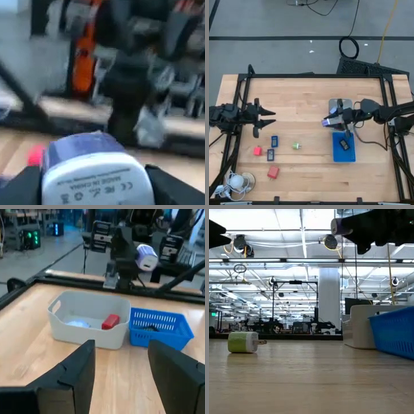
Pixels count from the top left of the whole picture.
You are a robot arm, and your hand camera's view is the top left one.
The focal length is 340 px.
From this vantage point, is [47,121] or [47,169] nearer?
[47,169]

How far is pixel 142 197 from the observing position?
89mm

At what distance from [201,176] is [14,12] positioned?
5.072 m

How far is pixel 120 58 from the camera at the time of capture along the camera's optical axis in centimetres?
56.7

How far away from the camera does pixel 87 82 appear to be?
269.0cm

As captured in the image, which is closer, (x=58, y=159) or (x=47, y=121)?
(x=58, y=159)

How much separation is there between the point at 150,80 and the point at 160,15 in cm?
19.4

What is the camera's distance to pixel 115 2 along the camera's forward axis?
368mm

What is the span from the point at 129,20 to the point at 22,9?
5.101 m

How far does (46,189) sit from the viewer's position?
3.31 inches

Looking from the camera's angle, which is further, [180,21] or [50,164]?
[180,21]

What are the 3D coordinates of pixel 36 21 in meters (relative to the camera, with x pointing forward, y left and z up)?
(4.401, 0.859, 1.049)

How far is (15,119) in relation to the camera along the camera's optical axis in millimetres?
630

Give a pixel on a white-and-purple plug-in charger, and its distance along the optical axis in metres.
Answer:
(91, 188), 0.086 metres

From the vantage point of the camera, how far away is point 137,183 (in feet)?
0.292

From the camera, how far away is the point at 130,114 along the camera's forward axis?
60.7cm

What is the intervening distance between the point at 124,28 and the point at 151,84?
21.6cm

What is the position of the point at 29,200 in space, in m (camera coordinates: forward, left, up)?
(0.077, 0.017, -0.023)
